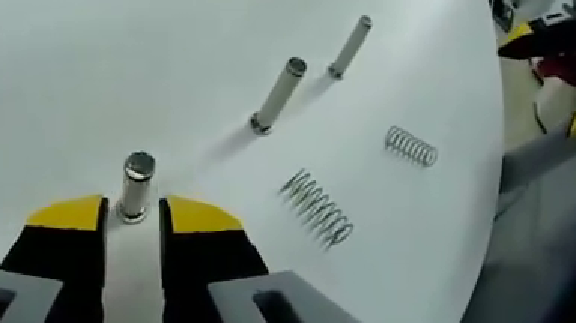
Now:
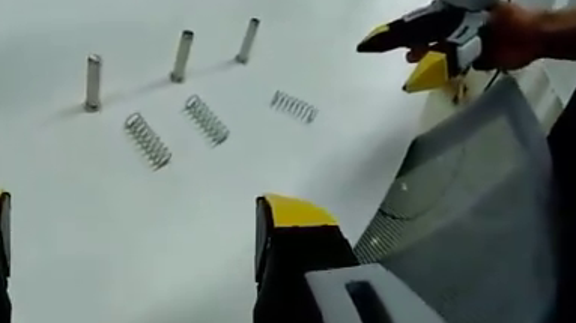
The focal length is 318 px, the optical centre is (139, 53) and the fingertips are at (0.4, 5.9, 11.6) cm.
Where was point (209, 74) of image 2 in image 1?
[302, 109]
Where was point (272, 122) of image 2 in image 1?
[392, 183]
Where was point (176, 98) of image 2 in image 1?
[267, 166]
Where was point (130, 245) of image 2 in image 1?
out of view
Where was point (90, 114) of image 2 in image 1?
[132, 227]
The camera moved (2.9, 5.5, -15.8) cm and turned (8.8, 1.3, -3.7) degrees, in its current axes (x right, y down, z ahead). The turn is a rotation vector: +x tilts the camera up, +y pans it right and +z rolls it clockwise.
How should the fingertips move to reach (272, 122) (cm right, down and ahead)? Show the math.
Same point in image 1: (392, 183)
Lens distortion: too large to triangulate
Depth ≈ 30.4 cm
Right of the camera ≈ 13.8 cm
Down from the camera ≈ 7.1 cm
From the fingertips = (right, down, depth) − fingertips = (13.8, 7.1, 30.4) − (0.4, 5.9, 11.6) = (13.4, 1.2, 18.8) cm
Between the fingers? no
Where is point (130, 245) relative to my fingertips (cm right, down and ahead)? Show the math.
Same point in image 1: out of view, so can't triangulate
Depth ≈ 19.0 cm
Right of the camera ≈ -0.7 cm
Down from the camera ≈ 13.2 cm
From the fingertips = (right, down, depth) − fingertips = (-0.7, 13.2, 19.0) − (0.4, 5.9, 11.6) = (-1.1, 7.3, 7.4) cm
Between the fingers? no
